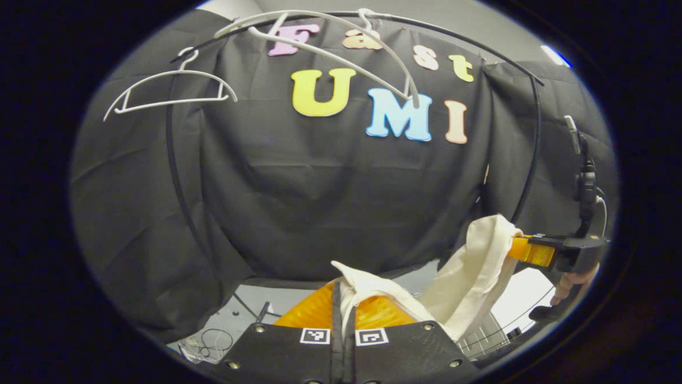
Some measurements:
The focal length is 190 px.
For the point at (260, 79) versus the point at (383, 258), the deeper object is the point at (383, 258).
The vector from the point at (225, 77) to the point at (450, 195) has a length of 1568 millimeters.
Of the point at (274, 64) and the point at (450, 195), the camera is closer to the point at (274, 64).
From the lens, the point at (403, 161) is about 904 millimeters away.
